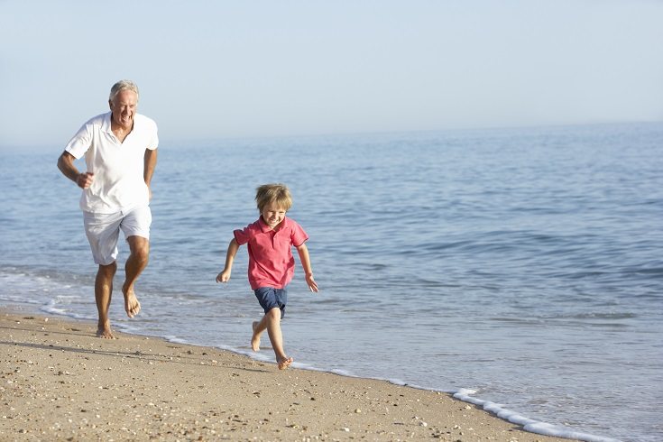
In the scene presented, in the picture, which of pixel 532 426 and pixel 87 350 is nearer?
pixel 532 426

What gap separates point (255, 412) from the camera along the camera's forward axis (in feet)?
27.5

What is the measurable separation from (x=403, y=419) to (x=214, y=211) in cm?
3158

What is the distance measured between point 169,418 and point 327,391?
2093mm

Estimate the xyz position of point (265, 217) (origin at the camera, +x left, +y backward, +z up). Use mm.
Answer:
(418, -10708, 20)

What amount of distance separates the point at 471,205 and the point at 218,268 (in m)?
16.7

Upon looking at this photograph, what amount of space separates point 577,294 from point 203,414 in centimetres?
1040

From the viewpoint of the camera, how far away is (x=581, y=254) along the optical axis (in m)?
23.0

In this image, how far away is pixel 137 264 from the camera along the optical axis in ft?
37.5

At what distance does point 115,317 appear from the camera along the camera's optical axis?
50.6 feet

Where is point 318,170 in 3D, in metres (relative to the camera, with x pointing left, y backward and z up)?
(0.56, -75.39, 2.24)

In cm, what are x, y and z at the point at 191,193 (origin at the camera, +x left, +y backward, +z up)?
(432, -5216, 85)

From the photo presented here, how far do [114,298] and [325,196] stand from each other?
99.2 ft

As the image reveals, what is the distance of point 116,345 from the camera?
11842mm

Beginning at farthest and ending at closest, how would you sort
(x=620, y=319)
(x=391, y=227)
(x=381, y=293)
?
1. (x=391, y=227)
2. (x=381, y=293)
3. (x=620, y=319)

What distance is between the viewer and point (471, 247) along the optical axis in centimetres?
2549

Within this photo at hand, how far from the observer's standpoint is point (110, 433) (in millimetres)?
7375

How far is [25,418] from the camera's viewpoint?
7.64 meters

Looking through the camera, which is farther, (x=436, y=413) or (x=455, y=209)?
(x=455, y=209)

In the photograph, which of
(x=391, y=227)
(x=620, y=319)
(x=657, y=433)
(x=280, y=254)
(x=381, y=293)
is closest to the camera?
(x=657, y=433)

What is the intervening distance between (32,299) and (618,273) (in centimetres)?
700

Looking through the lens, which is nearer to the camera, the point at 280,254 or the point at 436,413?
the point at 436,413

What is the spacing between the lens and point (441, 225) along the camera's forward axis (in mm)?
31655
